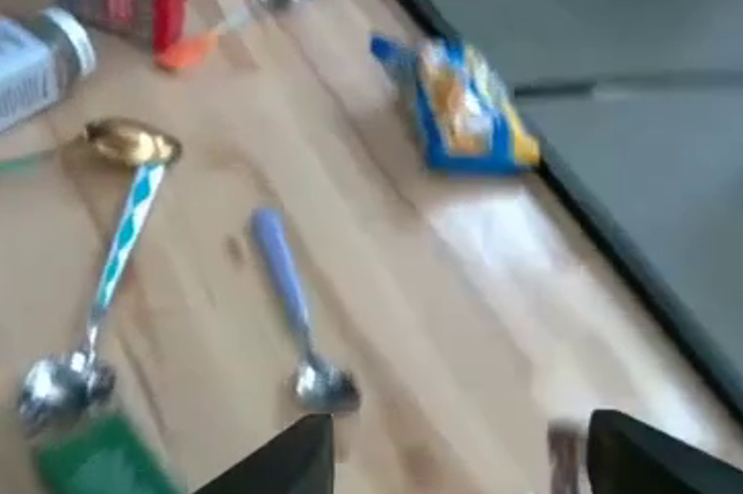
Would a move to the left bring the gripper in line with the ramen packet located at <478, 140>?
No.
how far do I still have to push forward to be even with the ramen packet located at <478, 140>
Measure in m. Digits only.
0.437
